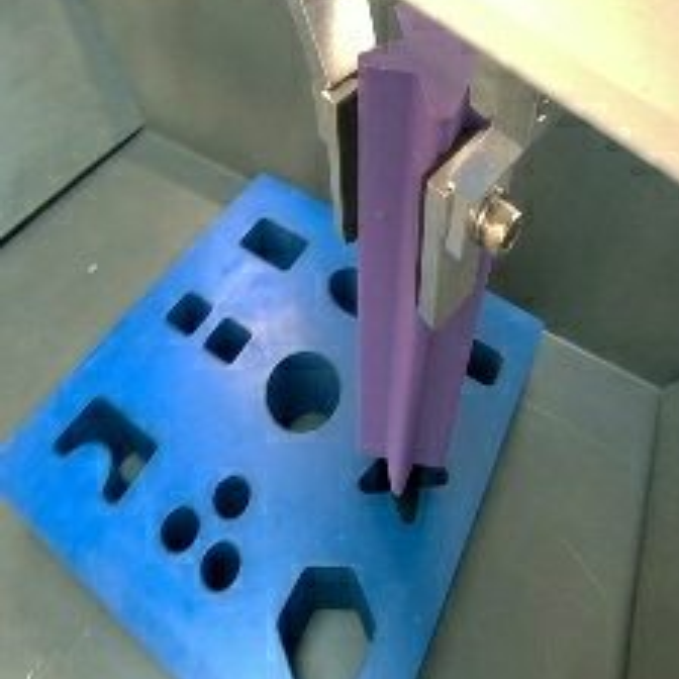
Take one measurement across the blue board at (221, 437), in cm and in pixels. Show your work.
True span ≈ 22.7 cm
Edges: (85, 364), (456, 564)
Span in pixels = √((456 - 85)² + (564 - 364)²) = 421 px
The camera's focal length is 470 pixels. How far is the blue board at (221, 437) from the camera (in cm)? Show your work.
Distance = focal length · true span / span in pixels = 470 · 22.7 / 421 = 25.3 cm
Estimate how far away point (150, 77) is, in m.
0.454
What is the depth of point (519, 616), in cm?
26.0
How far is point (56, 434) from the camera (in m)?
0.254
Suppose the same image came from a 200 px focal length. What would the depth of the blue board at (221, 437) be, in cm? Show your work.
Distance = focal length · true span / span in pixels = 200 · 22.7 / 421 = 10.8 cm
